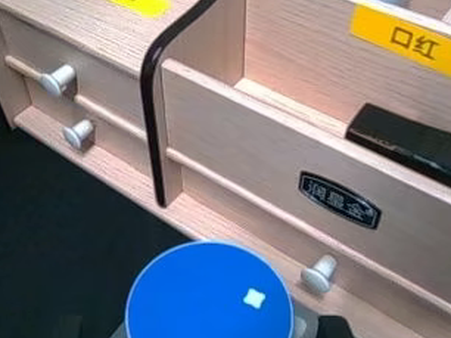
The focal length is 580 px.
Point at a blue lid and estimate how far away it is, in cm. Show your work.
Location: (208, 313)
Opposite edges: (126, 318), (292, 318)
Span in the image = 292 - 126 = 166 px
Real span ≈ 5.2 cm
Distance from the camera = focal length · real span / span in the image = 580 · 5.2 / 166 = 18.2 cm
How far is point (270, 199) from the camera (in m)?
0.223
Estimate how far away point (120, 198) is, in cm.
28.7
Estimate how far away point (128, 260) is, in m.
0.262
